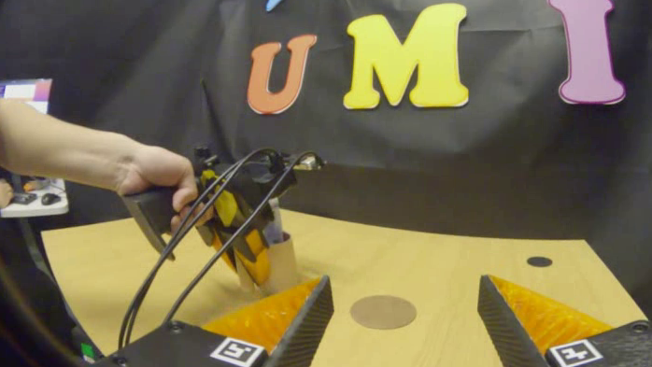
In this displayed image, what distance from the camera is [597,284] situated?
12.95 inches

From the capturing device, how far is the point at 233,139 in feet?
3.732

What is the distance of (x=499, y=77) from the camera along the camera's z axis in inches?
21.31

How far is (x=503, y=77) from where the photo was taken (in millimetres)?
535

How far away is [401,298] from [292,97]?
76.6 centimetres

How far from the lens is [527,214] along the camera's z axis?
0.570m

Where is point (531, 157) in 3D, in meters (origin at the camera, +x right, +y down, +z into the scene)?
(0.438, -0.056, 0.530)

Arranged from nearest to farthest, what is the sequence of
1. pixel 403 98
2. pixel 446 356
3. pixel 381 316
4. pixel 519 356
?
pixel 519 356, pixel 446 356, pixel 381 316, pixel 403 98

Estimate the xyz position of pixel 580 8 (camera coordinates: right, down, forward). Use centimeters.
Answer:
(52.9, -43.6, 36.2)

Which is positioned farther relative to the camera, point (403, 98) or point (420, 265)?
point (403, 98)

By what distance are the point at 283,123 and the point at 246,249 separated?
655 mm

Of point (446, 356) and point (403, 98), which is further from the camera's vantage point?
point (403, 98)

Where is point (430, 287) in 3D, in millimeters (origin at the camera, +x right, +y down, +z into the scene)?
(167, 209, 469)

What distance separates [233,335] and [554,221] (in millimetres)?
702

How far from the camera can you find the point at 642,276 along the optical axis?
37.0 cm

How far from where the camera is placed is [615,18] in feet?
1.020

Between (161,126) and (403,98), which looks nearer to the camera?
(403,98)

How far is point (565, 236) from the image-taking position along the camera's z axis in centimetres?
52.4

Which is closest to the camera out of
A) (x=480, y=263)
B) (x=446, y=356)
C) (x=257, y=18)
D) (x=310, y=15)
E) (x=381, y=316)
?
(x=446, y=356)

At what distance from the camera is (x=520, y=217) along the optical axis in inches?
22.90

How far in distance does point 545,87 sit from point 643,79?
0.245m

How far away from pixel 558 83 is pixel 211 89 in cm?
131.1

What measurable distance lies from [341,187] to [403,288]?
0.423 metres
